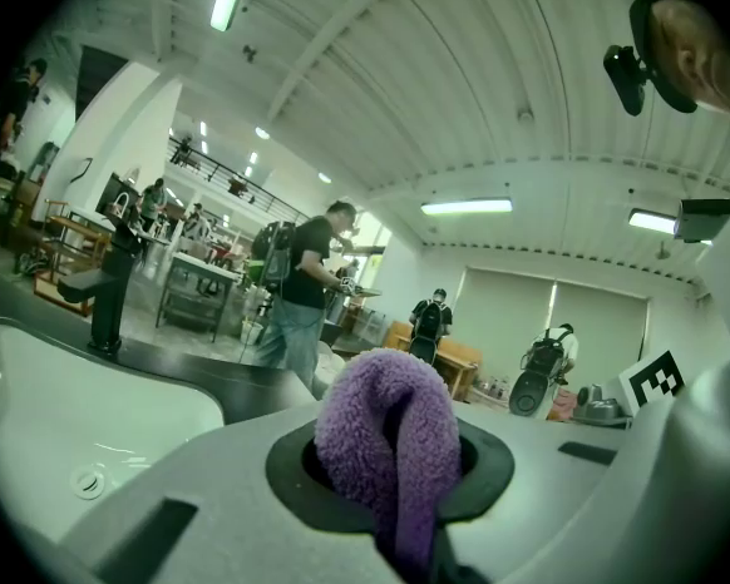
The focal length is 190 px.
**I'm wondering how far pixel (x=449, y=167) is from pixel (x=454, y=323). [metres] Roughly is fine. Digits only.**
2.8

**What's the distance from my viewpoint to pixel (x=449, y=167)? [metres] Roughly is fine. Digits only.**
2.0

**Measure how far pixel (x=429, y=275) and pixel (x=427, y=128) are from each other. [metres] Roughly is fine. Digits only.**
3.0

